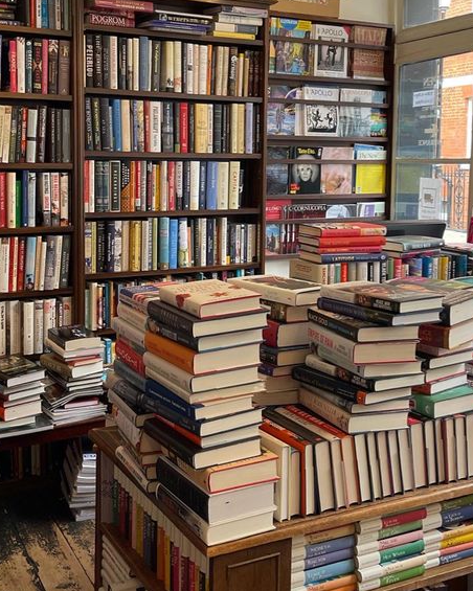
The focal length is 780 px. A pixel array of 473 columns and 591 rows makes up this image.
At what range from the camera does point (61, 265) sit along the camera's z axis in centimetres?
375

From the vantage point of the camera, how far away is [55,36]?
3.60 metres

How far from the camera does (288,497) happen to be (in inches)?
65.5

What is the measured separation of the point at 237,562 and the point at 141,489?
0.37 metres

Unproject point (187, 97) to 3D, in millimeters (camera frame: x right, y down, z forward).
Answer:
(-250, -1017, 3950)

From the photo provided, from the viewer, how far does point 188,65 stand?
3.93m

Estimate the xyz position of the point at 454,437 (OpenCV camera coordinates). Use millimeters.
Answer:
(522, 340, 1864)

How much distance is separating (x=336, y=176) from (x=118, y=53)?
1680 millimetres

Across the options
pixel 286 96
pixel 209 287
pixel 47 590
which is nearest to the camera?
pixel 209 287

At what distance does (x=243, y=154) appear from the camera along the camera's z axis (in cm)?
413

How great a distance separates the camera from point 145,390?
5.70ft

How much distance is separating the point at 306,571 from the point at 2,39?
9.22ft

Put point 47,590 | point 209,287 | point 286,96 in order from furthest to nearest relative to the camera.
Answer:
point 286,96 → point 47,590 → point 209,287

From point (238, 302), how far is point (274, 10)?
3322 millimetres

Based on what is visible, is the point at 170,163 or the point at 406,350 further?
the point at 170,163

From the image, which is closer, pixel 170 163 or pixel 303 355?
pixel 303 355

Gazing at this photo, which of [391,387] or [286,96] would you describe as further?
[286,96]

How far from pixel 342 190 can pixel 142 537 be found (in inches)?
131

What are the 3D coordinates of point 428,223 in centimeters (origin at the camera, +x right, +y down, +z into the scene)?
(97, -37, 390)

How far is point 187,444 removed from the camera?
1572 mm

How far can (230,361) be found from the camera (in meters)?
1.56

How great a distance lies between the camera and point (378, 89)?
493 cm

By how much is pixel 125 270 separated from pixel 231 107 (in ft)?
3.41
